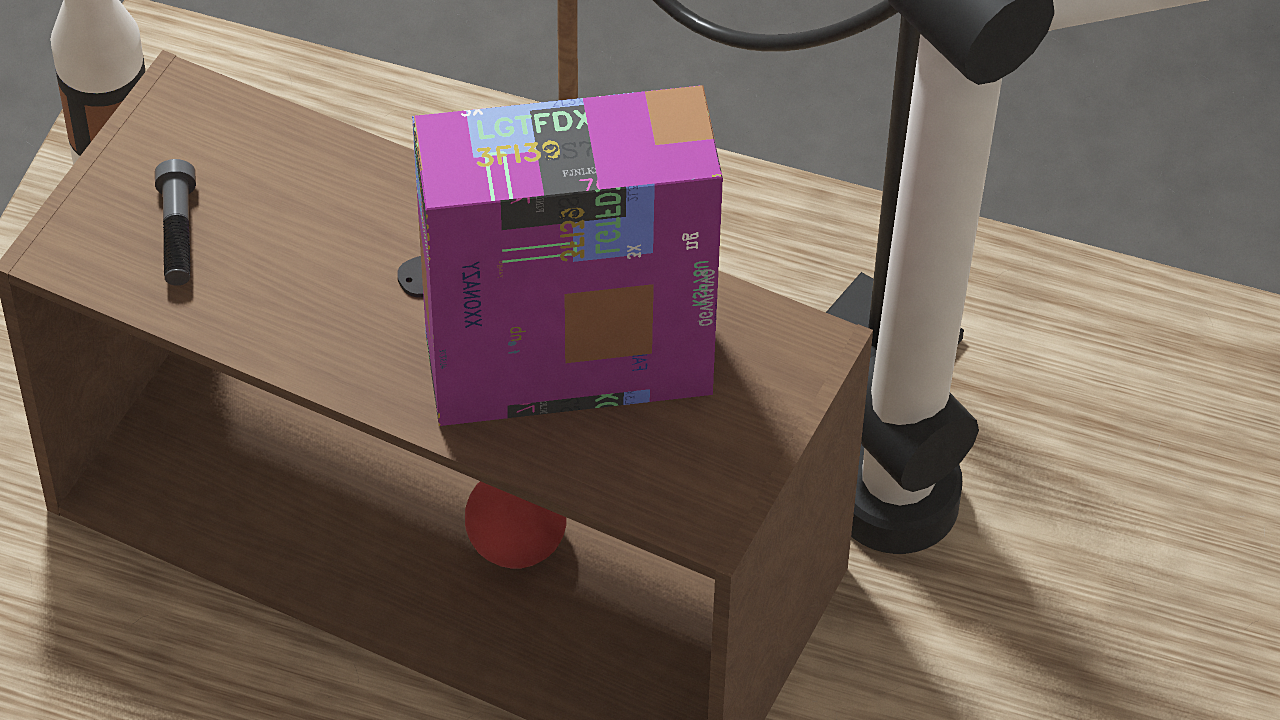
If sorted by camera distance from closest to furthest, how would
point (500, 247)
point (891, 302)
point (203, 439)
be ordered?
point (500, 247)
point (891, 302)
point (203, 439)

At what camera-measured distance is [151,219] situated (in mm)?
2129

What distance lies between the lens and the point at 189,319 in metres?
2.084

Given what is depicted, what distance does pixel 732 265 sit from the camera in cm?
244.1

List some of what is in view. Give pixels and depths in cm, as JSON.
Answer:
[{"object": "box", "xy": [569, 253], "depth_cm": 192.7}]

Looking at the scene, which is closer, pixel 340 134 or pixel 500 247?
pixel 500 247

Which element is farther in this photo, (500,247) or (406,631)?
(406,631)

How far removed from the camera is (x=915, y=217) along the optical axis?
205.6 centimetres

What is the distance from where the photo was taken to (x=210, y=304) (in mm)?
2091

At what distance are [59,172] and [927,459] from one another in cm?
67.7

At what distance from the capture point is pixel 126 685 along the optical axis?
223.2cm

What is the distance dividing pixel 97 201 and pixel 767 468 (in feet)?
1.471

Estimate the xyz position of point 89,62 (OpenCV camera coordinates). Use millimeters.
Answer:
(-369, -200, 2355)

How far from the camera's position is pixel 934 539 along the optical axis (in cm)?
229.3

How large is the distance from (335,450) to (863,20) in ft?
1.538

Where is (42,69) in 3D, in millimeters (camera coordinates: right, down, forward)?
(-634, -308, 3726)

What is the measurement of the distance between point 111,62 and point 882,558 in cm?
61.3

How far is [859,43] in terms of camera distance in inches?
148.07
